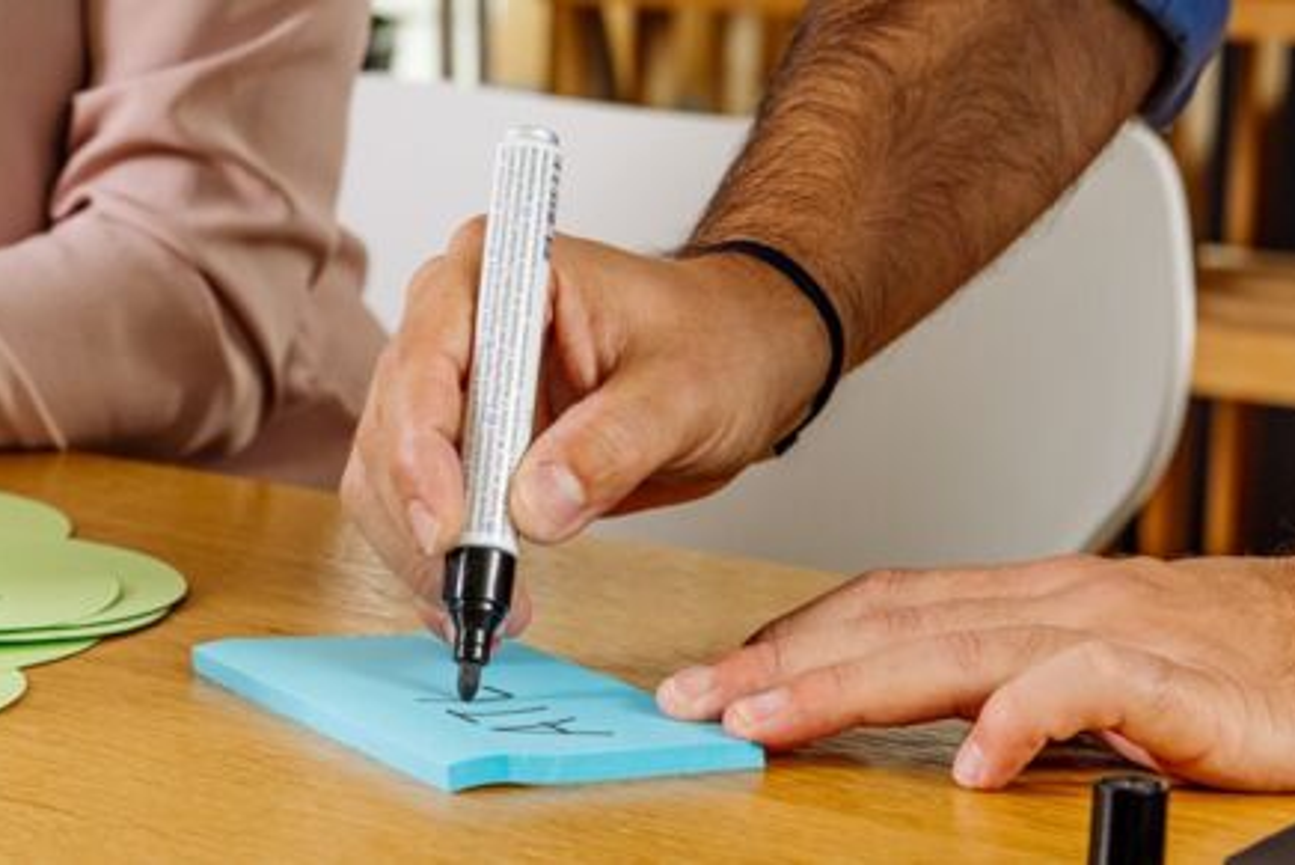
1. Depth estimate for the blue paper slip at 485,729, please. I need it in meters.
1.030 meters
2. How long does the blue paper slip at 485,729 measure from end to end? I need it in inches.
4.9 inches
